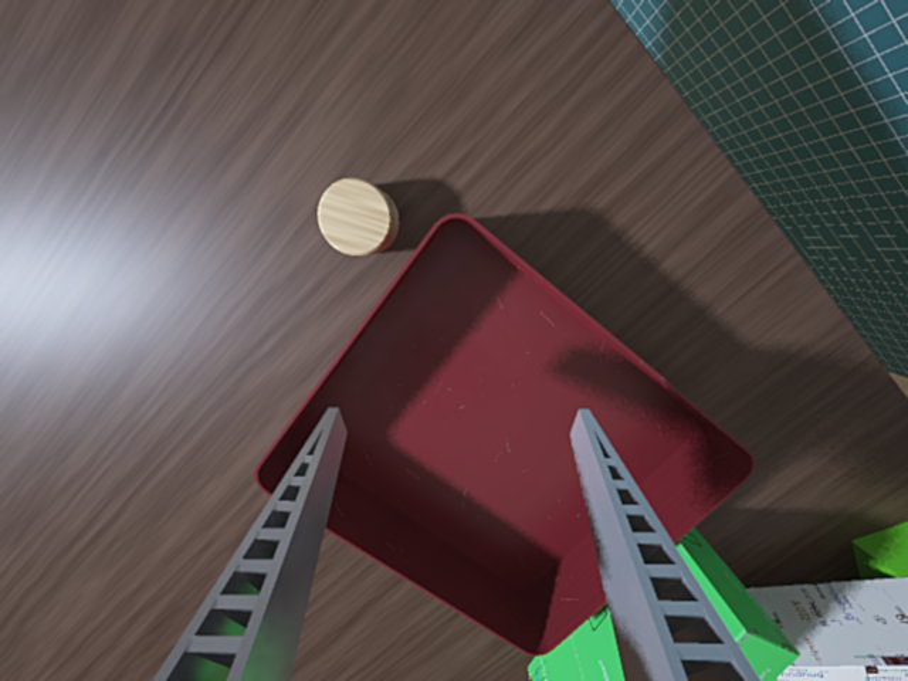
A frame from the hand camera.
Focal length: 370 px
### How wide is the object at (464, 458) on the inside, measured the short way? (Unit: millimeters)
about 159 mm

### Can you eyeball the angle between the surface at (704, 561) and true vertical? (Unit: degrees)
about 0 deg

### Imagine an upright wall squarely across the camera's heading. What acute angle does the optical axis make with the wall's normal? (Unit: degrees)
about 75 deg

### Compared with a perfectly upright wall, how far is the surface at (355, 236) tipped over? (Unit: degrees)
about 90 deg

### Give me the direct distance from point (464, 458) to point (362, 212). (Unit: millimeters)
about 148 mm

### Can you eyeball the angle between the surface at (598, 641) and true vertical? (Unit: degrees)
about 0 deg

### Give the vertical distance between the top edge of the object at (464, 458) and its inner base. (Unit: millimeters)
about 41 mm

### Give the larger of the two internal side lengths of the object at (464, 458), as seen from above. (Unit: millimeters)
about 186 mm

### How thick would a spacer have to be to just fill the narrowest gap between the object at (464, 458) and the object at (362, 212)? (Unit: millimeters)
about 15 mm

